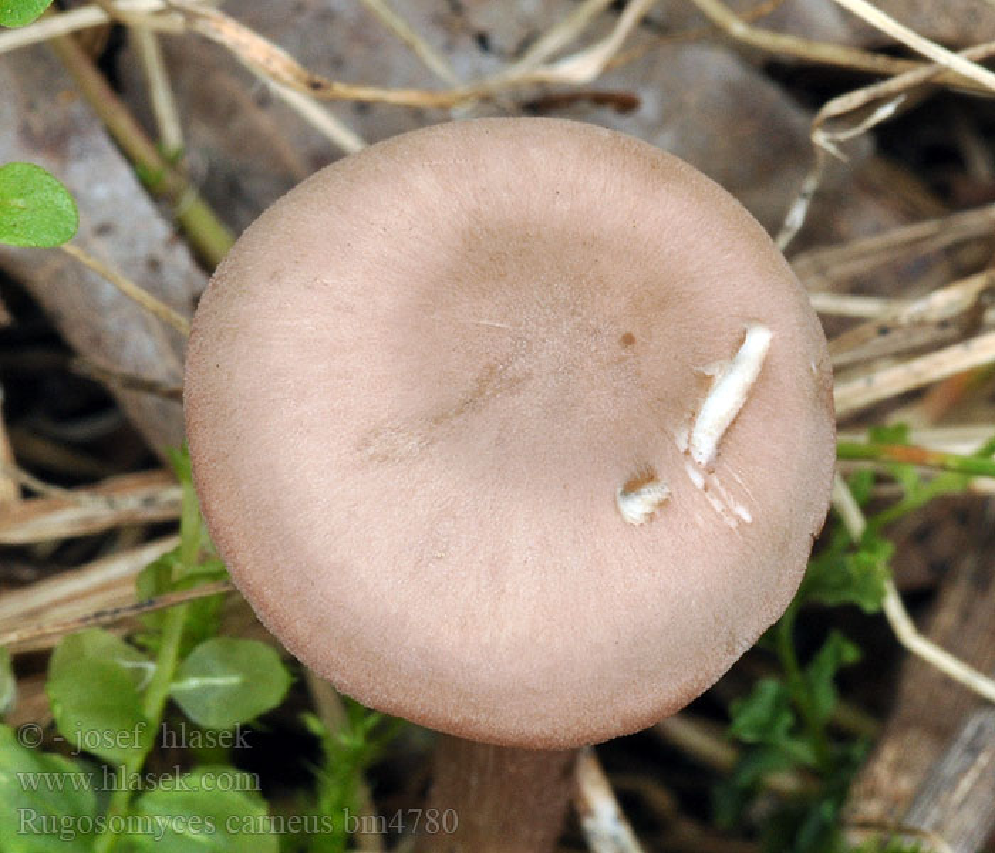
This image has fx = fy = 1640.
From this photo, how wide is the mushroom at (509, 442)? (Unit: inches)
Approximately 1.2 in

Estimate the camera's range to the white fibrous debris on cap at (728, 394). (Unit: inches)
Approximately 2.9 in

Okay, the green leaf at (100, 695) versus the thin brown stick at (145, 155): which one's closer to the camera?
The green leaf

